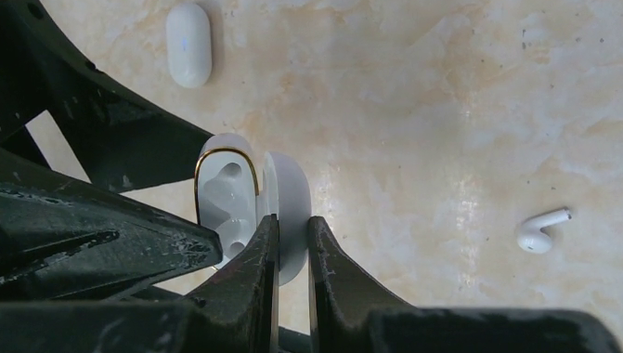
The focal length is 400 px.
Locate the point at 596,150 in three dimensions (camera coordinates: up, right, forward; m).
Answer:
(0.014, 0.152, 0.212)

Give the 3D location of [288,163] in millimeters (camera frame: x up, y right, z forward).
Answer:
(5, -8, 147)

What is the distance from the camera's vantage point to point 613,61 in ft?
0.660

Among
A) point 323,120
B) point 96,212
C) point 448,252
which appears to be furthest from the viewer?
point 323,120

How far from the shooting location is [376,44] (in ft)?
0.855

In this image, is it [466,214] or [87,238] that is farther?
[466,214]

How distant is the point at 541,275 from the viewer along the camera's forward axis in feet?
0.784

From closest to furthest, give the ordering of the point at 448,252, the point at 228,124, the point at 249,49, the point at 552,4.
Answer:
1. the point at 552,4
2. the point at 448,252
3. the point at 249,49
4. the point at 228,124

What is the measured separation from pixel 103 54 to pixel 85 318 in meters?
0.442

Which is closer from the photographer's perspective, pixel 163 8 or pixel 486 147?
pixel 486 147

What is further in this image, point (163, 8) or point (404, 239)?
point (163, 8)

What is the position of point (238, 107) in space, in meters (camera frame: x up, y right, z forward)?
(0.057, -0.060, 0.329)

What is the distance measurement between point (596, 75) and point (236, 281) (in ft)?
0.709

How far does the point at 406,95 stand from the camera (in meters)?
0.258

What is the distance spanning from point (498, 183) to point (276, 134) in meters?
0.162

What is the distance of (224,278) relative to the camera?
87mm

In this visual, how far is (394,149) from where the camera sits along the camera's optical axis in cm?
26.9

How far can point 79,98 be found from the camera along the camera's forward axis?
180 millimetres

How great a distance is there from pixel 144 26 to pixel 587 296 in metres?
0.400

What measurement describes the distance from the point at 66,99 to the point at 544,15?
24.4 centimetres

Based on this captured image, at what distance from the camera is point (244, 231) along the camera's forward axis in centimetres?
15.6

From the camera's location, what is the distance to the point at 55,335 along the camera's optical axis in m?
0.032
